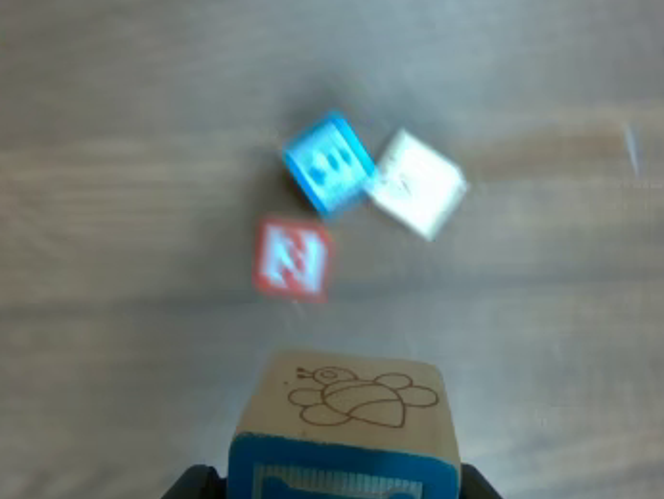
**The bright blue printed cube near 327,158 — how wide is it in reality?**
Around 3.0 cm.

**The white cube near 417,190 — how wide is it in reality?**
Around 3.6 cm.

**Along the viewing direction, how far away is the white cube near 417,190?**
Around 25.6 cm.

